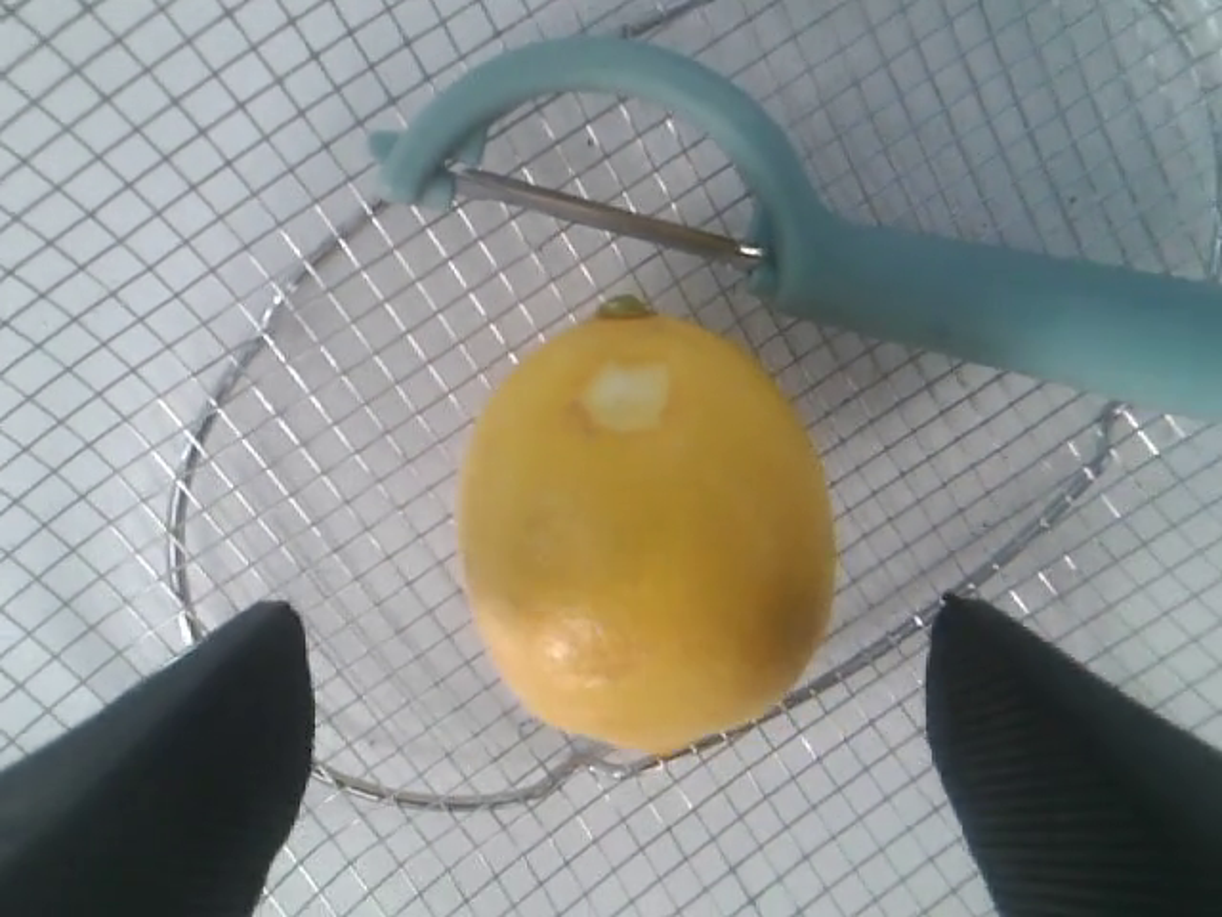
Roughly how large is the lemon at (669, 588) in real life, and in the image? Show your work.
Real size ~ 6.0 cm
Opposite edges: (547, 343), (738, 724)
Size in the image = sqrt((738 - 547)**2 + (724 - 343)**2) = 426 px
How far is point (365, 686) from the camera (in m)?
0.176
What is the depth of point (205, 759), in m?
0.092
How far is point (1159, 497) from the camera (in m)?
0.199
